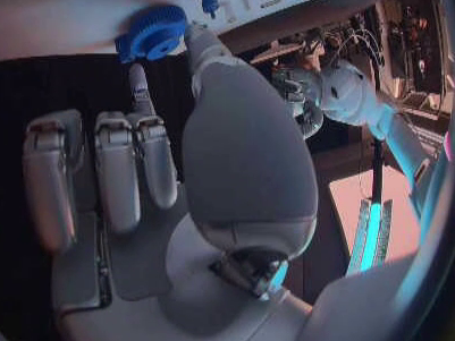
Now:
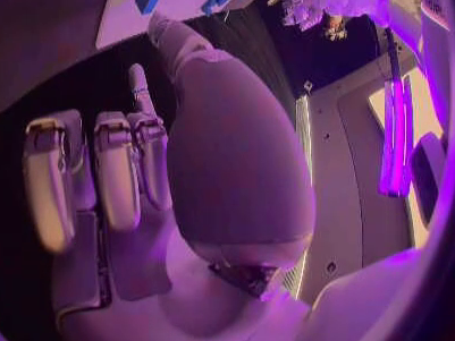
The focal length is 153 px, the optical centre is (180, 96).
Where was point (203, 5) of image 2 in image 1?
[118, 38]
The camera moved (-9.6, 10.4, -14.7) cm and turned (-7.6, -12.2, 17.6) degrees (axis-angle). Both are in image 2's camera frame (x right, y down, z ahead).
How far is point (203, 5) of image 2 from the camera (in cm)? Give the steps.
Same point in image 1: (118, 38)
Lens distortion: too large to triangulate
Estimated depth ≈ 29.9 cm
